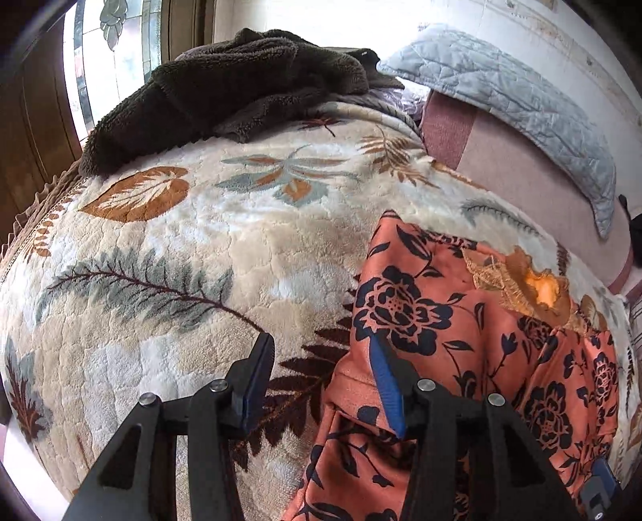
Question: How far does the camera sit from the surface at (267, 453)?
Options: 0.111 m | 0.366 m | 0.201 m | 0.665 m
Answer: 0.111 m

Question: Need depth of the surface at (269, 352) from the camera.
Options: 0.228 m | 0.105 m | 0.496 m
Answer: 0.105 m

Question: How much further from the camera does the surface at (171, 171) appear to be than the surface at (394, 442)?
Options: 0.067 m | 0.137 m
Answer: 0.137 m

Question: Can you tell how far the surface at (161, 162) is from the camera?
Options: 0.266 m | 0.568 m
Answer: 0.266 m

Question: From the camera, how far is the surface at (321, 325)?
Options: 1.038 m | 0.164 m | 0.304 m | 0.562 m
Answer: 0.164 m

